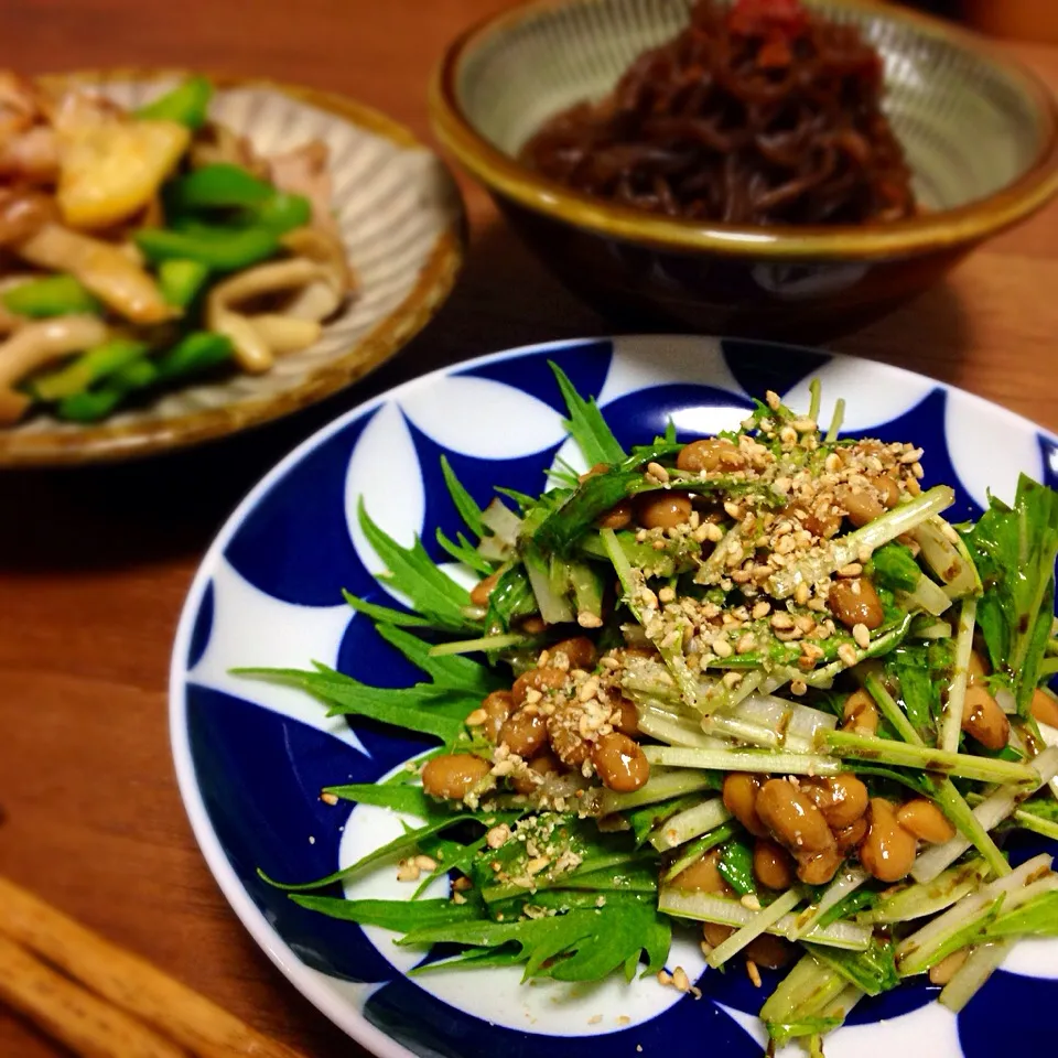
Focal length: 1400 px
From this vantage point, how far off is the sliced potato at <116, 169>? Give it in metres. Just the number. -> 0.326
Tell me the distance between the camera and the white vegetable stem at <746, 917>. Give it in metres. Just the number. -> 0.233
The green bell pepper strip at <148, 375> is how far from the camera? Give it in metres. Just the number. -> 0.310
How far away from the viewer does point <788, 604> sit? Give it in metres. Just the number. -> 0.239
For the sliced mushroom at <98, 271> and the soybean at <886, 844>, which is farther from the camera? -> sliced mushroom
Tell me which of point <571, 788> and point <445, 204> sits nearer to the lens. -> point <571, 788>
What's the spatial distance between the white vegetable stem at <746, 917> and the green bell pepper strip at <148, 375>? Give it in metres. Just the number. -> 0.174
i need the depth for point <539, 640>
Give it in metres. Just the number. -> 0.258
